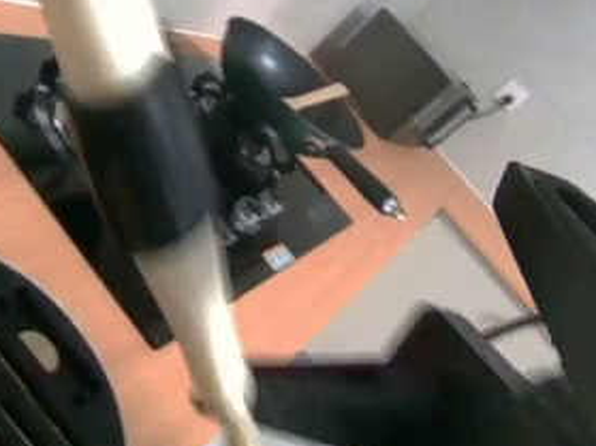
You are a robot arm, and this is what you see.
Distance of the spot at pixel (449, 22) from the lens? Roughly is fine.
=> Approximately 190 cm.
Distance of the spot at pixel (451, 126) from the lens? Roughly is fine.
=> Approximately 179 cm.
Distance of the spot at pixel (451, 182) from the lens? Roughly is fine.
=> Approximately 180 cm.
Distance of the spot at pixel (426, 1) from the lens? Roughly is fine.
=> Approximately 187 cm.
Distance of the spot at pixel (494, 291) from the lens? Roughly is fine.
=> Approximately 157 cm.
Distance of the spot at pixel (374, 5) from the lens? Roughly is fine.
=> Approximately 164 cm.
